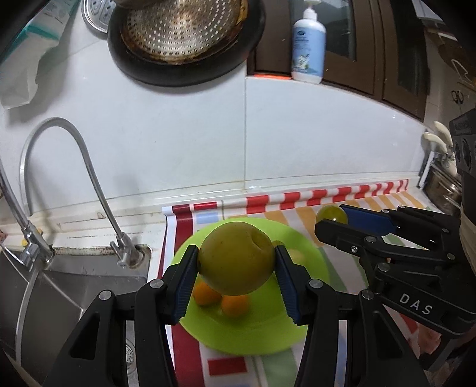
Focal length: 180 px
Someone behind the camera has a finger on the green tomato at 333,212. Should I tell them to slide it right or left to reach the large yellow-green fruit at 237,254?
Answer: left
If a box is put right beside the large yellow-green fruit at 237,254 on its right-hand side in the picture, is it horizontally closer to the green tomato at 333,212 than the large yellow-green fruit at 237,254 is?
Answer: yes
